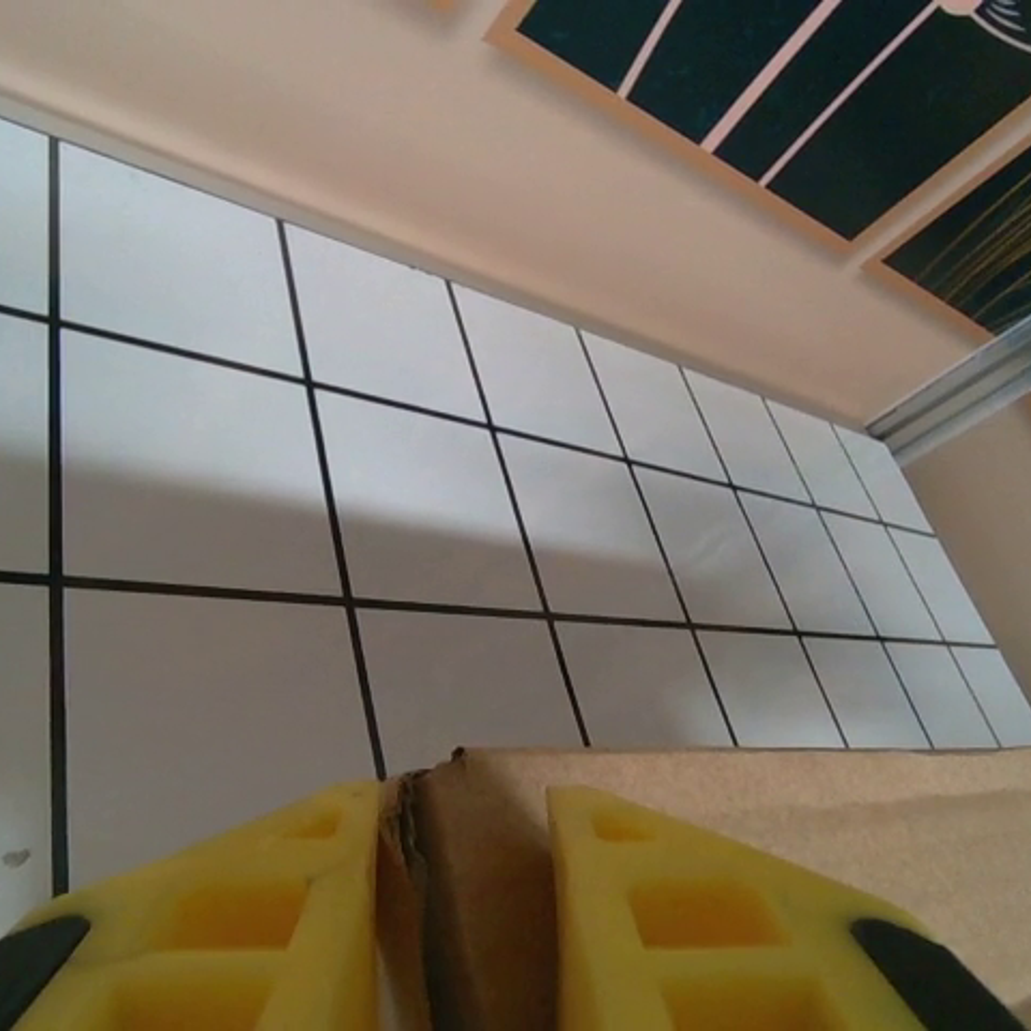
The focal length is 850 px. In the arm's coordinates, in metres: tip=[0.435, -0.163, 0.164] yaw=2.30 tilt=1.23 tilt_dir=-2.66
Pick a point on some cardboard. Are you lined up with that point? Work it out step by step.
Cardboard: pixel (1008, 849)
Where the gripper would land if lowered vertically: (461, 829)
Offset right in the image ≈ 0.131 m
Offset up in the image ≈ 0.024 m (measured in the arm's xy plane; from this camera angle, the point appears below the landing spot)
Image right, in the arm's axes = (cos(yaw), sin(yaw)) = (cos(2.30), sin(2.30)) = (-0.666, 0.746)
Image up, in the arm's axes = (-sin(yaw), cos(yaw)) = (-0.746, -0.666)
Move = offset right · image right + offset up · image up = 0.131 · (-0.666, 0.746) + 0.024 · (-0.746, -0.666) = (-0.105, 0.082) m
Target = tip + move = (0.435, -0.163) + (-0.105, 0.082) = (0.330, -0.081) m
Length of the move = √((-0.105)² + 0.082²) = 0.133 m
Lined up (within 0.02 m)? 0.133 ≥ 0.02, so no
